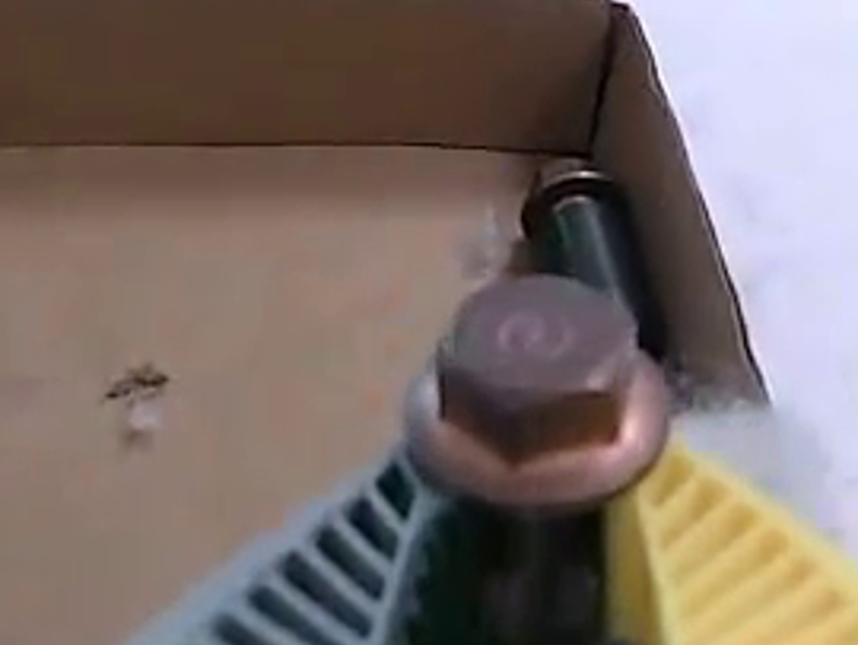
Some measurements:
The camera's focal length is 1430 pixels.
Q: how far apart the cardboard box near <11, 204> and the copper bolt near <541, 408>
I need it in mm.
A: 198
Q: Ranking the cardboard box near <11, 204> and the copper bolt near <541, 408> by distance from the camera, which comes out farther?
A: cardboard box
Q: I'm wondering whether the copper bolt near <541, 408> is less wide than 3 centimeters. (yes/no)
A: yes
